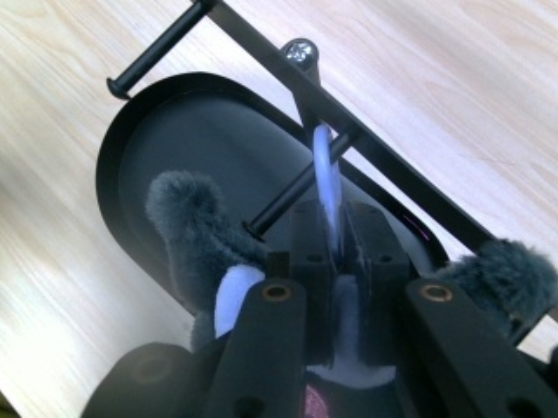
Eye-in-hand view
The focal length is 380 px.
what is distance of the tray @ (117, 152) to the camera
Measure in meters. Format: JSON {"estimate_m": 0.316}
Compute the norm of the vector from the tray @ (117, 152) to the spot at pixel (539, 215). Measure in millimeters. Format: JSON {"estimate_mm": 330}
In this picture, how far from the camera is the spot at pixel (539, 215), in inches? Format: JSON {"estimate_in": 10.5}
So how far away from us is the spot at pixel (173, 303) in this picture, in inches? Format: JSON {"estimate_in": 12.1}
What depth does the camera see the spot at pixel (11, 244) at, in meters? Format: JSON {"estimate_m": 0.337}
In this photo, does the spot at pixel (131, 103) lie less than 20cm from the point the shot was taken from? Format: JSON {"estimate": false}
